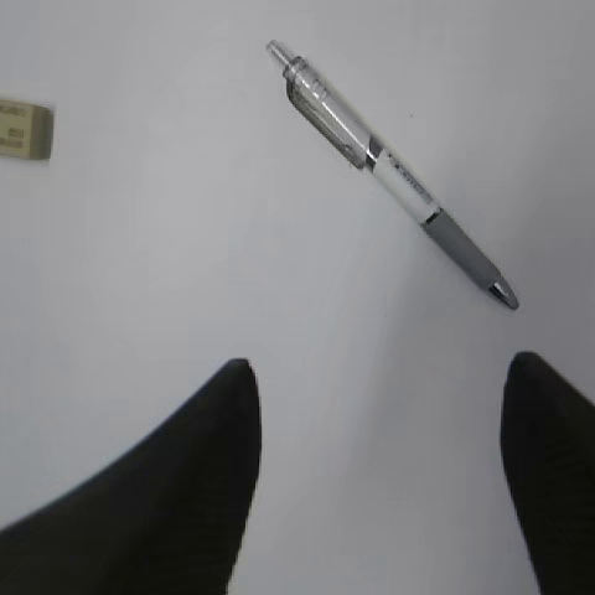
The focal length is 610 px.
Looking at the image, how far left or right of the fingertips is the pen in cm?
0.8 centimeters to the right
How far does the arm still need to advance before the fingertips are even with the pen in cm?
Roughly 14.1 centimeters
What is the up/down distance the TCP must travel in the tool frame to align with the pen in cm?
0.8 centimeters up
